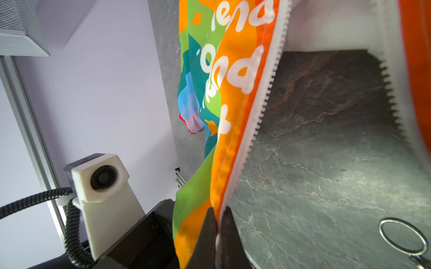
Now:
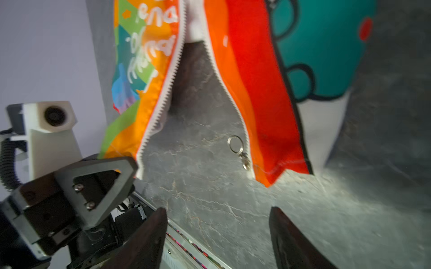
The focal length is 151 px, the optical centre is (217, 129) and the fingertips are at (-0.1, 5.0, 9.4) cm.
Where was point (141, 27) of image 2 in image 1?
[219, 37]
